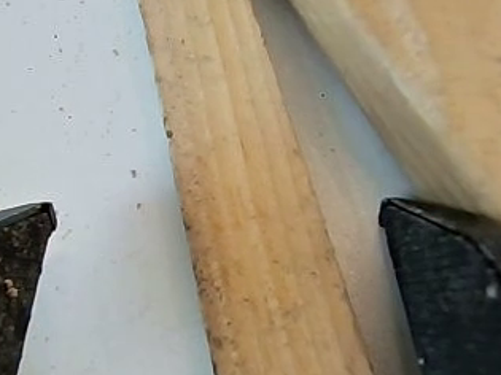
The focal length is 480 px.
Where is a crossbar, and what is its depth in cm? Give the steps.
Position in the image: (245, 248)
Edges: (189, 241), (320, 211)
Apparent size = √((320 - 189)² + (241 - 211)²) = 134 px
Real size ≈ 2.5 cm
Depth = focal length × real size / apparent size = 480 × 2.5 / 134 = 9.0 cm
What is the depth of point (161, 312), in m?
0.091
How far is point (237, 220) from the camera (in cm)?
9.0
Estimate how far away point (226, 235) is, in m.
0.089
